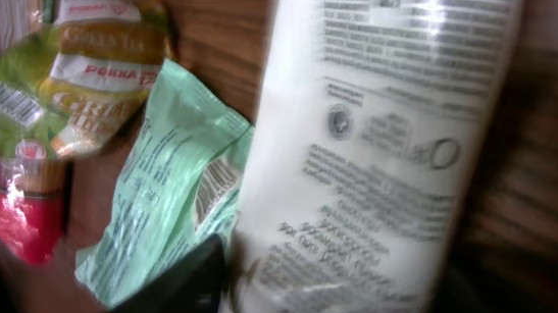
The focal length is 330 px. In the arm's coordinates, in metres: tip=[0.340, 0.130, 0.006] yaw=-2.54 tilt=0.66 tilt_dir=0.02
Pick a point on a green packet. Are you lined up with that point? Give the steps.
Green packet: pixel (174, 203)
Where the gripper would land, going straight down: (321, 253)
Error right in the image ≈ -0.072 m
Error up in the image ≈ 0.002 m
Image right, in the arm's axes = (cos(yaw), sin(yaw)) = (cos(-2.54), sin(-2.54)) = (-0.824, -0.566)
Image up, in the arm's axes = (-sin(yaw), cos(yaw)) = (0.566, -0.824)
Move = error right × image right + error up × image up = -0.072 × (-0.824, -0.566) + 0.002 × (0.566, -0.824) = (0.060, 0.039) m
New position = tip + move = (0.340, 0.130) + (0.060, 0.039) = (0.400, 0.169) m
Length of the move = √(0.060² + 0.039²) = 0.072 m
Lined up (within 0.02 m)? 0.072 ≥ 0.02, so no
